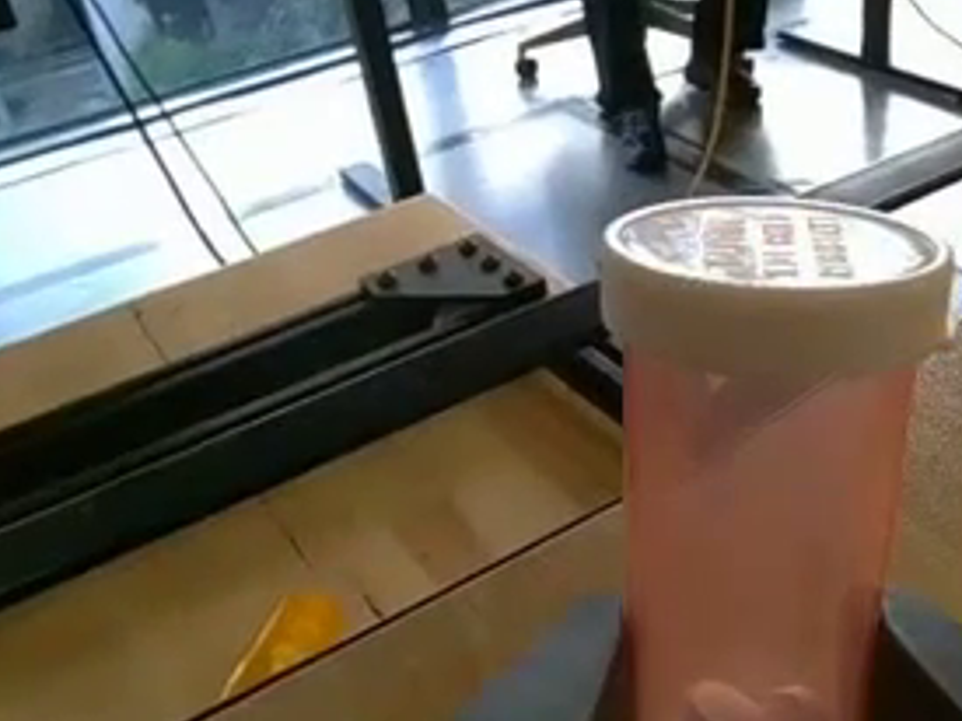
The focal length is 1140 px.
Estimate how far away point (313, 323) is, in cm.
47.4
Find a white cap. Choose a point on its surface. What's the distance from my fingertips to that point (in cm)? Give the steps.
Where the fingertips would meet: at (756, 638), depth ~ 10.9 cm
White cap: at (757, 285), depth ~ 7.9 cm
Forward = object depth - fingertip depth = 7.9 - 10.9 = -3.0 cm
Right of the fingertips ~ -0.3 cm
Down from the fingertips ~ -3.0 cm
Straight-line distance = sqrt(forward**2 + right**2 + down**2) = sqrt((-3.0)**2 + (-0.3)**2 + (-3.0)**2) = 4.3 cm
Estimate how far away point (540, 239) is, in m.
2.464
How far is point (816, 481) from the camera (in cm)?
8.6
